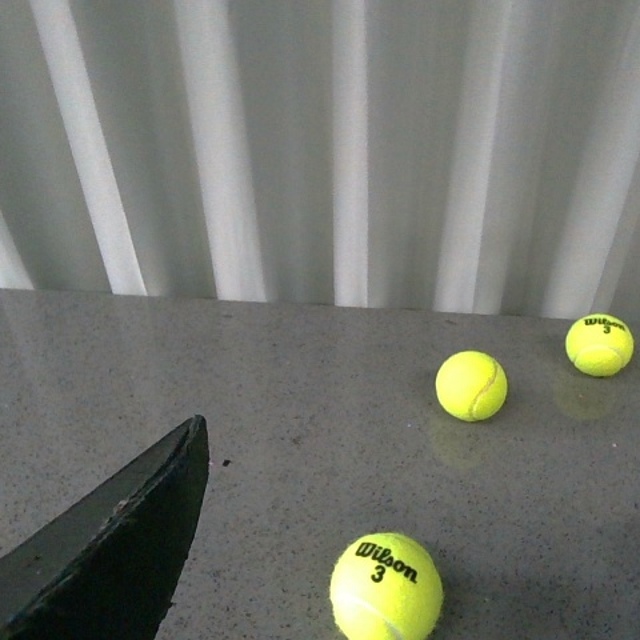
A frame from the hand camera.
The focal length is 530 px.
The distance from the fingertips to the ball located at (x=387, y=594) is 9.2 inches.
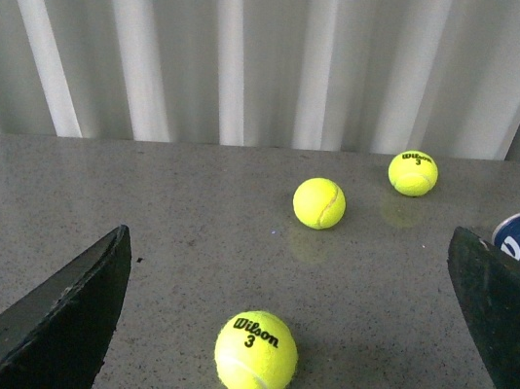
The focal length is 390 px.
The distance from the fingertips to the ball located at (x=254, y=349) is 9.2 inches.
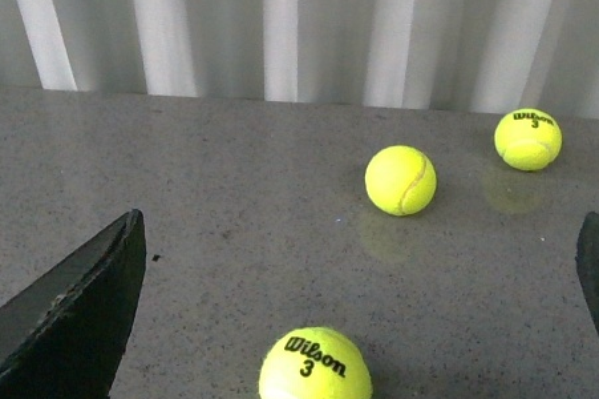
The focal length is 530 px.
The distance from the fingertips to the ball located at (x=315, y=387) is 9.2 inches.
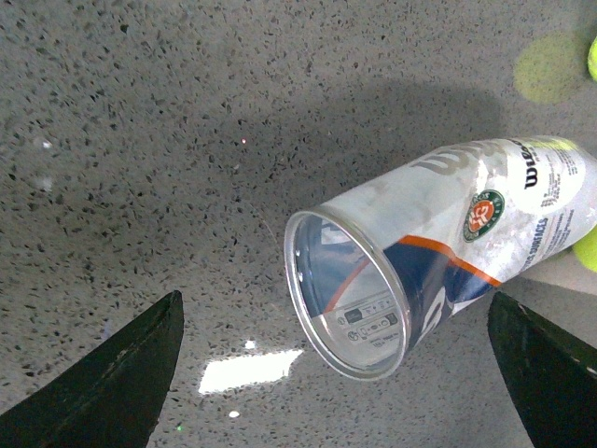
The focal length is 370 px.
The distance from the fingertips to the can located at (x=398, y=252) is 1.6 inches.
